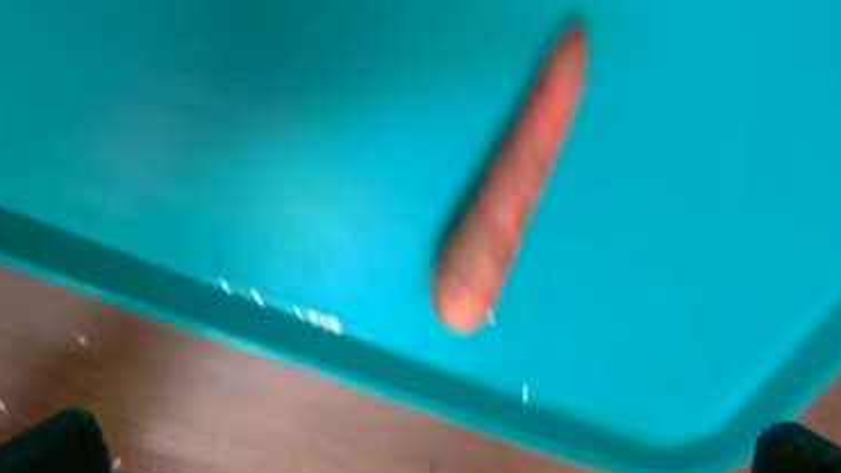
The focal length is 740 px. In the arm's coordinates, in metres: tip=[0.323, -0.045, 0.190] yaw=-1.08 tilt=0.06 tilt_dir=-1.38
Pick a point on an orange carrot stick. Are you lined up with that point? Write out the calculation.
Orange carrot stick: pixel (478, 255)
Where the gripper would land: (398, 35)
Gap right in the picture ~ 0.030 m
Gap up in the picture ~ -0.082 m
Picture right, in the arm's axes = (cos(yaw), sin(yaw)) = (cos(-1.08), sin(-1.08)) = (0.471, -0.882)
Picture up, in the arm's axes = (-sin(yaw), cos(yaw)) = (0.882, 0.471)
Move = gap right * picture right + gap up * picture up = 0.030 * (0.471, -0.882) + (-0.082) * (0.882, 0.471) = (-0.058, -0.065) m
Goal = tip + move = (0.323, -0.045) + (-0.058, -0.065) = (0.265, -0.110) m
Distance to move = sqrt((-0.058)**2 + (-0.065)**2) = 0.087 m
Lined up (within 0.02 m)? 0.087 >= 0.02, so no
